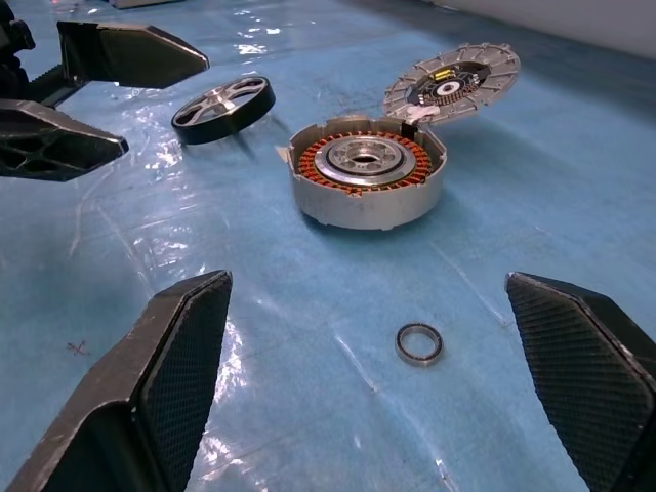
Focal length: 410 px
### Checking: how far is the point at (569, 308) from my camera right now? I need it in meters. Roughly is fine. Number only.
0.08

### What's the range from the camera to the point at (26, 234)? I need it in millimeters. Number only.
237

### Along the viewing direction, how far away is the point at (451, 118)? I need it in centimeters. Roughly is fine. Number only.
25

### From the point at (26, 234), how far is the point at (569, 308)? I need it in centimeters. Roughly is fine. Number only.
28

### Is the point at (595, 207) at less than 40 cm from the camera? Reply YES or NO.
YES

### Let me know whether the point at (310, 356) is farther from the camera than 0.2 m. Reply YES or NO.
NO

